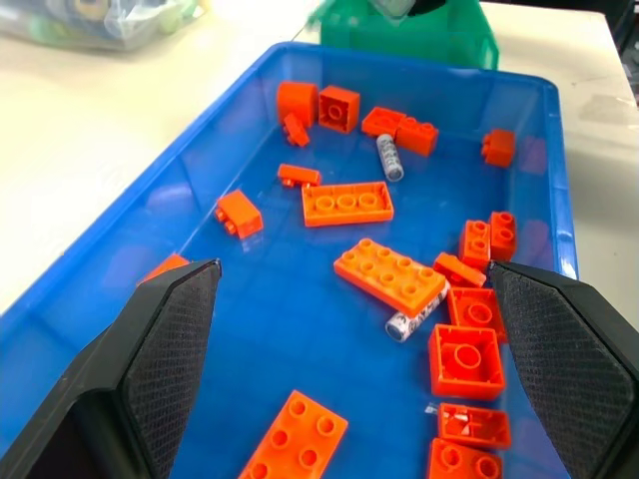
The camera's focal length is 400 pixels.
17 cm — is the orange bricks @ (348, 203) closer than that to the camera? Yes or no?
No

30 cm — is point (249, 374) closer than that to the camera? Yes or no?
Yes

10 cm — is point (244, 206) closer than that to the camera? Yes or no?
No

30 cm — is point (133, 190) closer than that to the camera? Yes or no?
Yes

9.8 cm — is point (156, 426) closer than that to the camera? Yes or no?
Yes

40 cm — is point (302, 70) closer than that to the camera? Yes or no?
Yes

